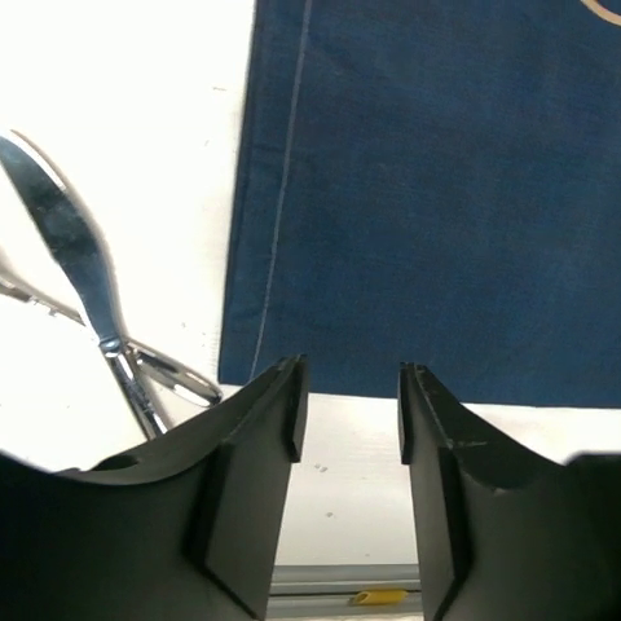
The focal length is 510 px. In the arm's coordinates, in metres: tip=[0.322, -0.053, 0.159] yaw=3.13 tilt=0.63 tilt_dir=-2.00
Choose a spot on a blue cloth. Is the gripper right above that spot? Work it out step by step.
Blue cloth: pixel (520, 197)
Spot straight below the gripper: (287, 267)
Gap right in the picture ≈ 0.141 m
Gap up in the picture ≈ 0.036 m
Picture right, in the arm's axes = (cos(yaw), sin(yaw)) = (cos(3.13), sin(3.13)) = (-1.000, 0.012)
Picture up, in the arm's axes = (-sin(yaw), cos(yaw)) = (-0.012, -1.000)
Move = gap right × picture right + gap up × picture up = 0.141 × (-1.000, 0.012) + 0.036 × (-0.012, -1.000) = (-0.141, -0.034) m
Target = tip + move = (0.322, -0.053) + (-0.141, -0.034) = (0.181, -0.087) m
Length of the move = √((-0.141)² + (-0.034)²) = 0.145 m
Lined up (within 0.02 m)? 0.145 ≥ 0.02, so no
